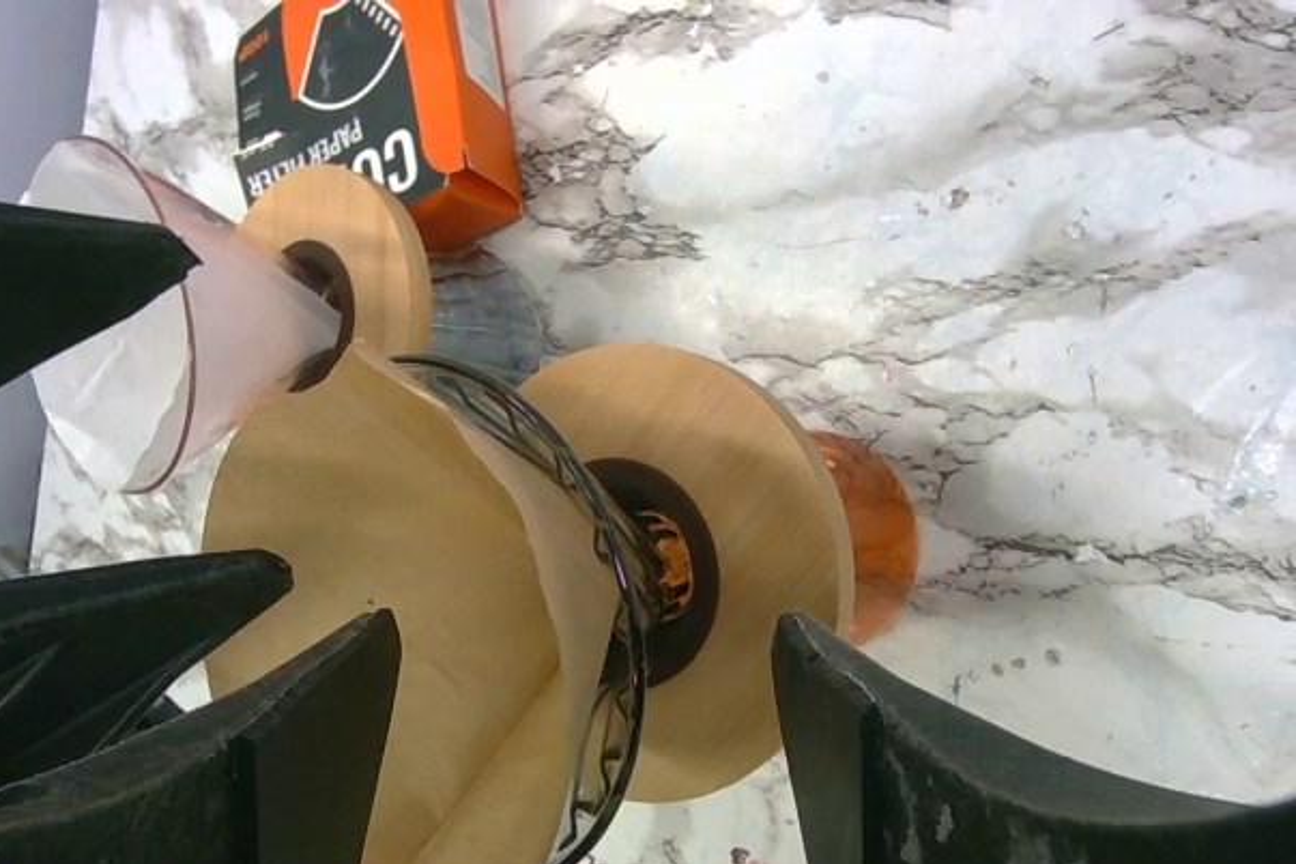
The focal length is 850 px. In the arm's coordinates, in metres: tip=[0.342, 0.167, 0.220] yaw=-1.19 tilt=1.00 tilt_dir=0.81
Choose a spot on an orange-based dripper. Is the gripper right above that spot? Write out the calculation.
Orange-based dripper: pixel (882, 525)
Spot straight below the gripper: (736, 601)
Error right in the picture ≈ -0.001 m
Error up in the picture ≈ 0.017 m
Picture right, in the arm's axes = (cos(yaw), sin(yaw)) = (cos(-1.19), sin(-1.19)) = (0.372, -0.928)
Picture up, in the arm's axes = (-sin(yaw), cos(yaw)) = (0.928, 0.372)
Move = error right * picture right + error up * picture up = -0.001 * (0.372, -0.928) + 0.017 * (0.928, 0.372) = (0.015, 0.007) m
Target = tip + move = (0.342, 0.167) + (0.015, 0.007) = (0.357, 0.174) m
Distance to move = sqrt(0.015^2 + 0.007^2) = 0.017 m
Lined up (within 0.02 m)? 0.017 < 0.02, so yes
